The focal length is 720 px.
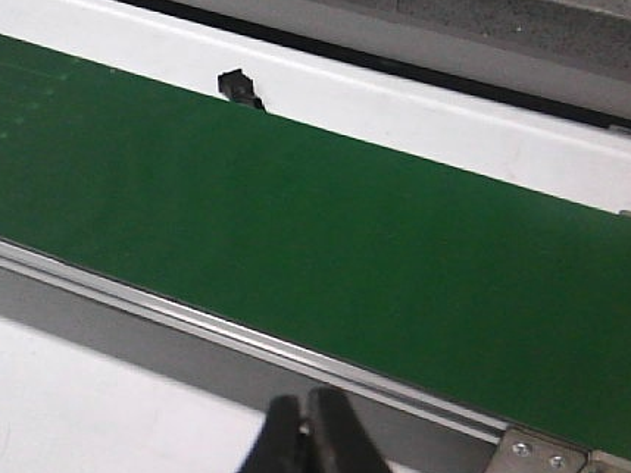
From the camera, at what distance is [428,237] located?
37.4cm

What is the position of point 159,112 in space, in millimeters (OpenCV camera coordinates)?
(-91, -73, 425)

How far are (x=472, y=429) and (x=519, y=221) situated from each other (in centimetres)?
12.4

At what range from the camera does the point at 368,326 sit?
0.332 m

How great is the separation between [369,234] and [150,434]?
150mm

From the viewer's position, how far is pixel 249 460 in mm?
90

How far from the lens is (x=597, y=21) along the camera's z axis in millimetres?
499

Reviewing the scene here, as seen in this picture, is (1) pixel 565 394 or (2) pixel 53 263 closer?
(1) pixel 565 394

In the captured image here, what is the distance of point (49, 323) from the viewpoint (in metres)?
0.396

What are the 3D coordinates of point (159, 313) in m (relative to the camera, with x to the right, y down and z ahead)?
(-0.074, 0.036, 0.340)

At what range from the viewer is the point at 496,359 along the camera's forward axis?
32.6 cm

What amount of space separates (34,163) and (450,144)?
0.293 metres

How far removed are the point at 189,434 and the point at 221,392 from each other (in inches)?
1.09

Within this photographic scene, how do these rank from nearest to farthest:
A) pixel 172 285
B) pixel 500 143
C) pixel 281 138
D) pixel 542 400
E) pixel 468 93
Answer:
pixel 542 400
pixel 172 285
pixel 281 138
pixel 500 143
pixel 468 93

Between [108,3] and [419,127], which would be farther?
[108,3]

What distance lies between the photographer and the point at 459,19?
53.2 cm

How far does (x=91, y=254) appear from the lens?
13.63 inches

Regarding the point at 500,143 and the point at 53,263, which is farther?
the point at 500,143

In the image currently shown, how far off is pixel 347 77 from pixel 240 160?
0.212 meters

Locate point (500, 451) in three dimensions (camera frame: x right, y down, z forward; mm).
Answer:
(81, 94, 317)

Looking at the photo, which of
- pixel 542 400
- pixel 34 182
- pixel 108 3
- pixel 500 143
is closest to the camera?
pixel 542 400

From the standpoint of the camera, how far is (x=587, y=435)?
304mm

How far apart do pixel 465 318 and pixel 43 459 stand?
0.703 ft
